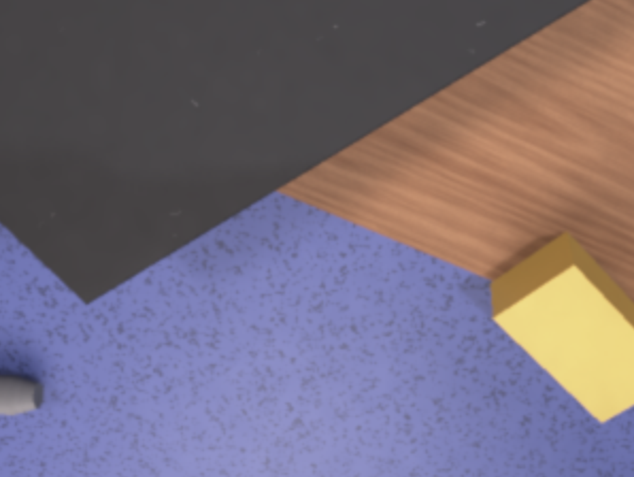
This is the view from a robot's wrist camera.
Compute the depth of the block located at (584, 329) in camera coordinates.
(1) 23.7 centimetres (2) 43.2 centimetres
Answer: 1
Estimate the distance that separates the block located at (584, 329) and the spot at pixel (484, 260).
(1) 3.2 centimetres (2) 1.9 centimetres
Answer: 1
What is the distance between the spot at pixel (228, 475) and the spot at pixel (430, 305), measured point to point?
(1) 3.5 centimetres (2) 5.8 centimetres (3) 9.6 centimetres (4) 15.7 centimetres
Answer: 3
